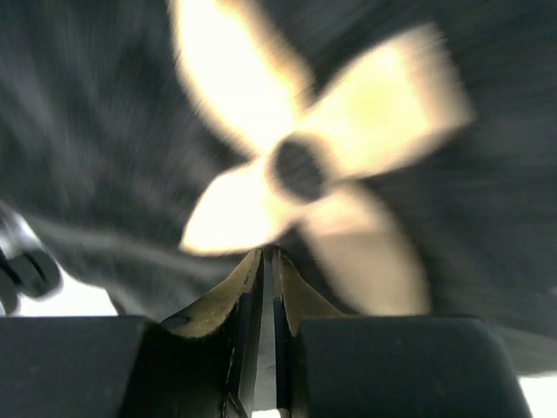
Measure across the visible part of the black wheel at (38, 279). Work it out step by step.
Real size: about 3.9 cm
Endpoints: (28, 252), (45, 295)
Size in pixels = sqrt((45 - 28)^2 + (295 - 252)^2) = 46 px
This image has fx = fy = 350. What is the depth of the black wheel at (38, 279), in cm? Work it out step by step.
Depth = focal length * real size / size in pixels = 350 * 3.9 / 46 = 29.7 cm
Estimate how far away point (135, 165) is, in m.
0.162
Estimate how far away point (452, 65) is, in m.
0.100
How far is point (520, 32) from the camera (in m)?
0.093
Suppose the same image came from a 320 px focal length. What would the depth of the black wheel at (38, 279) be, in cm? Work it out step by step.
Depth = focal length * real size / size in pixels = 320 * 3.9 / 46 = 27.1 cm
